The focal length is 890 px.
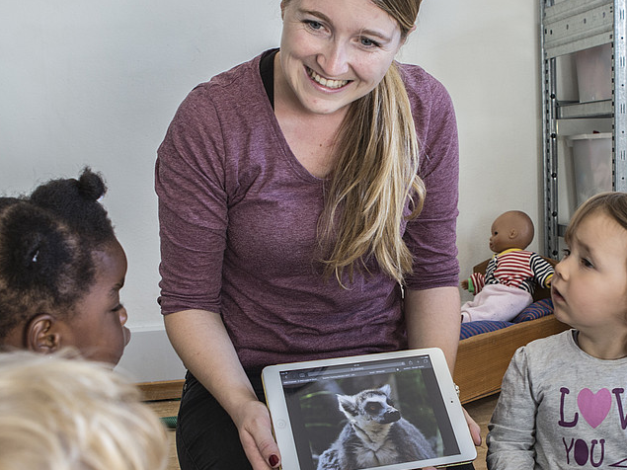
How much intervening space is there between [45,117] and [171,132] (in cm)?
107

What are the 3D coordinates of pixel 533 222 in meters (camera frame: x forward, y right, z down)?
(2.47, 0.62, -0.04)

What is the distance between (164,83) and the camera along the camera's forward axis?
2289 mm

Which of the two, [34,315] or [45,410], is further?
[34,315]

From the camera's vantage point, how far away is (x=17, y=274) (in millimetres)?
1088

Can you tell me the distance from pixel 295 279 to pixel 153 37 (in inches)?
44.9

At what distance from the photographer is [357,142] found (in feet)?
4.24

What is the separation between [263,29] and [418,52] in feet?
1.34

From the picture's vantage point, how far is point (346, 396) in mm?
1172

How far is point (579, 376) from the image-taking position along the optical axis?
1.18 metres

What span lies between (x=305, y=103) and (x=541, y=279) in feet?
3.77

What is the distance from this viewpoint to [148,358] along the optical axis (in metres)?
2.38

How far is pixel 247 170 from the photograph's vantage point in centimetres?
129

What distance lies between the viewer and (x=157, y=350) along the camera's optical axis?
2.38m

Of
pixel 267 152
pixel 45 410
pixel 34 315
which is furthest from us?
pixel 267 152

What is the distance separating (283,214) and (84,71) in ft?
3.75

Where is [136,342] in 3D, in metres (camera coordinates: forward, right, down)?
(2.36, -0.45, 0.28)

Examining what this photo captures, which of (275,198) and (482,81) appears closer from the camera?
(275,198)

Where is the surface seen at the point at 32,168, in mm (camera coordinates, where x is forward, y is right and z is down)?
(2276, -677, -158)

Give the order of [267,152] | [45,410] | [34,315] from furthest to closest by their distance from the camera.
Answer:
[267,152] > [34,315] > [45,410]

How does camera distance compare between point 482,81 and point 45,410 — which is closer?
point 45,410

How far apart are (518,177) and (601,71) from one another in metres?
0.41

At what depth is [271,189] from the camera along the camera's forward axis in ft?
4.26
